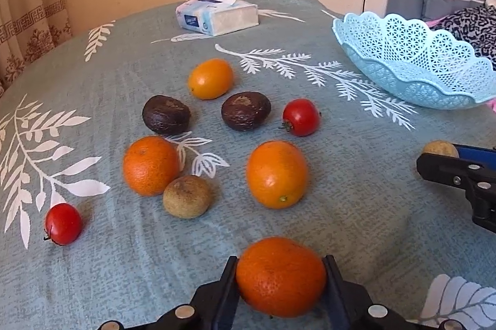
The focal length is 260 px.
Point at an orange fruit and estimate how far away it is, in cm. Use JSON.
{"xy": [280, 276], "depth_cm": 9.5}
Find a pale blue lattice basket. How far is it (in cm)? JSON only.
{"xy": [431, 69], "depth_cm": 28.6}
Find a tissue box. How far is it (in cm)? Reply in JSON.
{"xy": [210, 16], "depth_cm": 30.0}
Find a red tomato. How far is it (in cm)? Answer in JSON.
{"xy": [62, 220], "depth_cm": 12.0}
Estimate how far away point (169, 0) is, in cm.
78.8
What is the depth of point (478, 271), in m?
0.127
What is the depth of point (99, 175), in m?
0.165
